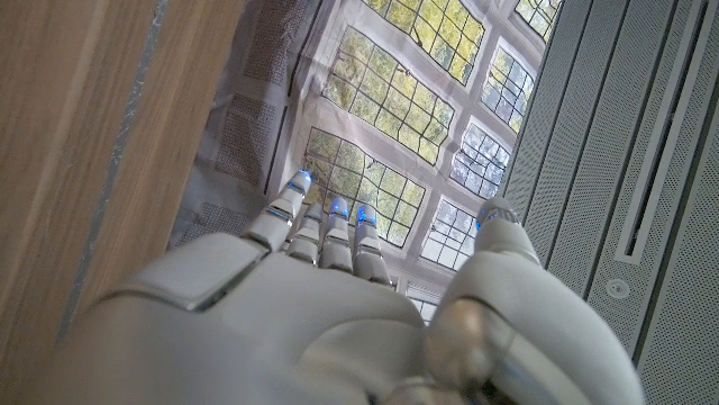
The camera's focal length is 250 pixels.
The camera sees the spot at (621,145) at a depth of 115.1 cm.
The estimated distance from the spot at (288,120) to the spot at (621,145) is 148.5 cm.
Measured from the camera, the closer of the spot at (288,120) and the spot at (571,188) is the spot at (288,120).
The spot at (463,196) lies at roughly 74.7 cm from the camera.
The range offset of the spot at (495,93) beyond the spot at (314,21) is 20.3 cm.
